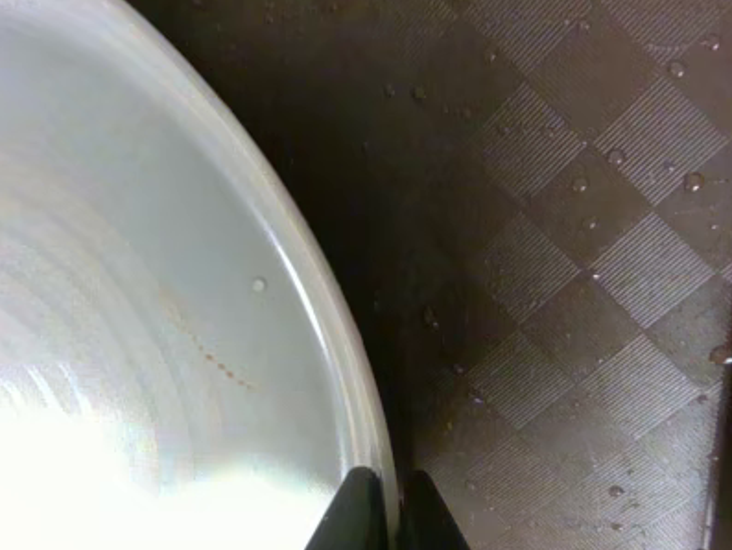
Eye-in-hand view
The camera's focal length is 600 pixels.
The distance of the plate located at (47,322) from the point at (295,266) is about 5 cm.
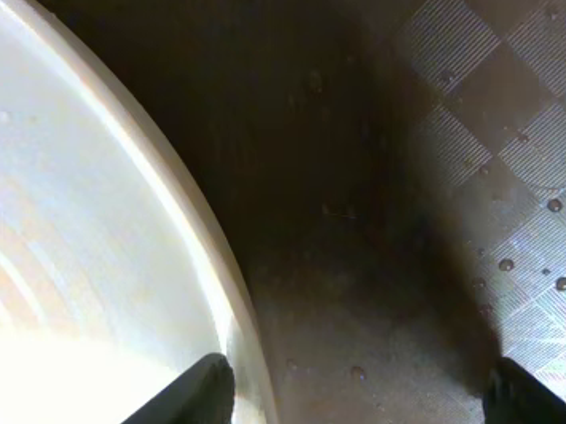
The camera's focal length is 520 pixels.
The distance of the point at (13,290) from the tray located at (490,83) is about 10 cm.
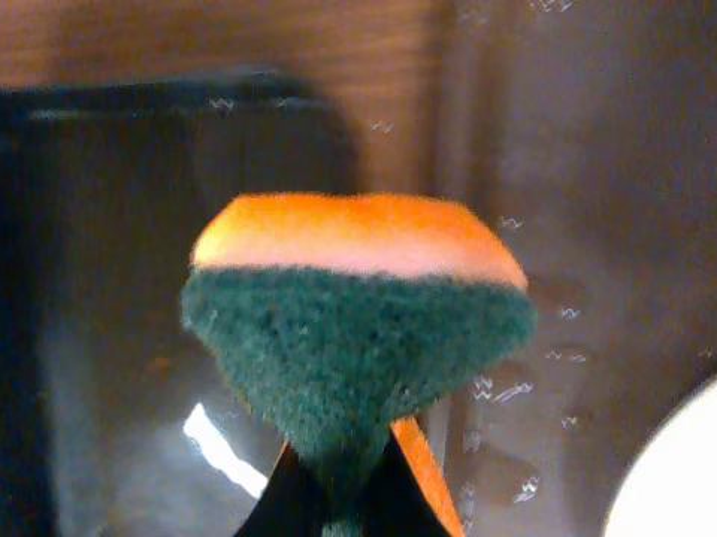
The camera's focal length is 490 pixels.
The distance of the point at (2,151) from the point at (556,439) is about 27 cm.
